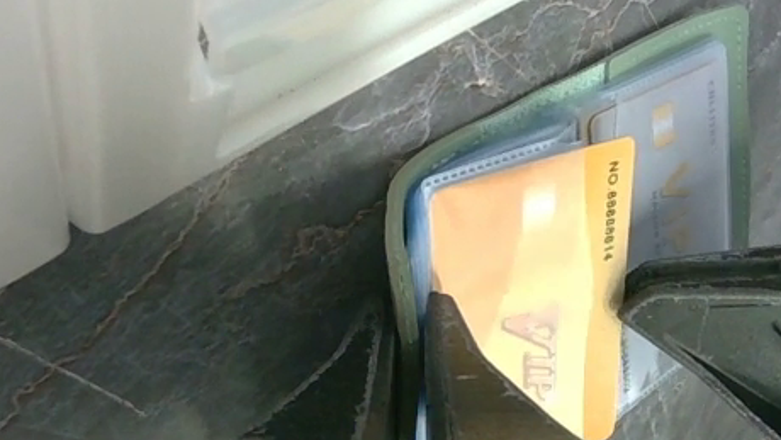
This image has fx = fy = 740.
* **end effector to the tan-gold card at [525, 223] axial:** 2 centimeters
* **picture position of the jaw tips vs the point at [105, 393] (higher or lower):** higher
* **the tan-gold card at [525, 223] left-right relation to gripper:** right
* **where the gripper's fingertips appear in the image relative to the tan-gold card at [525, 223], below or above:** below
